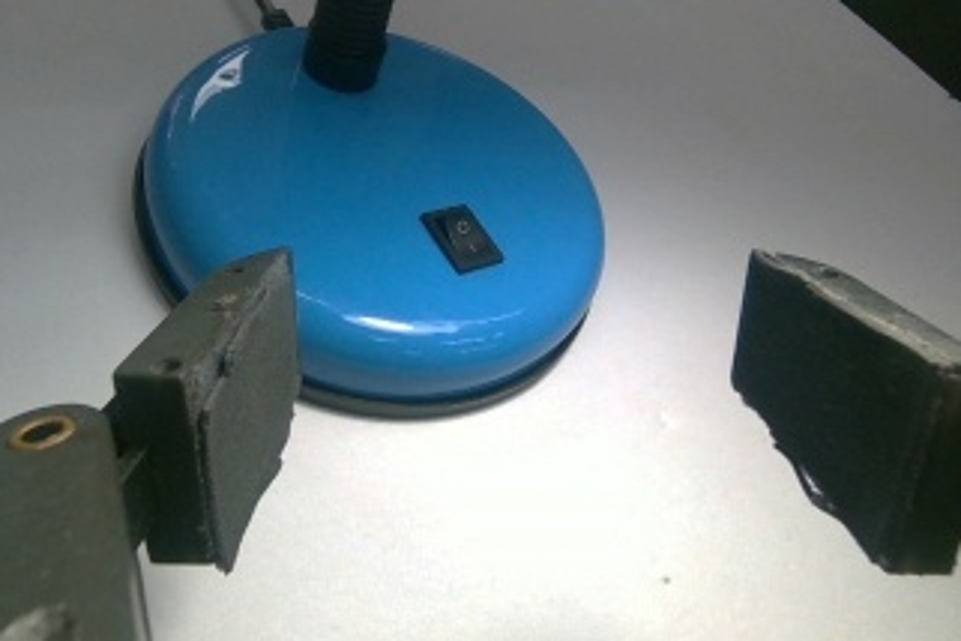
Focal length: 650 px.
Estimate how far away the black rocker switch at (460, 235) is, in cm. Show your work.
True span ≈ 1.9 cm
Edge pixels: (443, 211), (481, 265)
Apparent span = sqrt((481 - 443)^2 + (265 - 211)^2) = 66 px
Distance from the camera = focal length * true span / apparent span = 650 * 1.9 / 66 = 18.7 cm
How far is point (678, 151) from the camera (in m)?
0.29
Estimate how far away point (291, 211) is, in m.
0.17
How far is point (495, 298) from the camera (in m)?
0.17
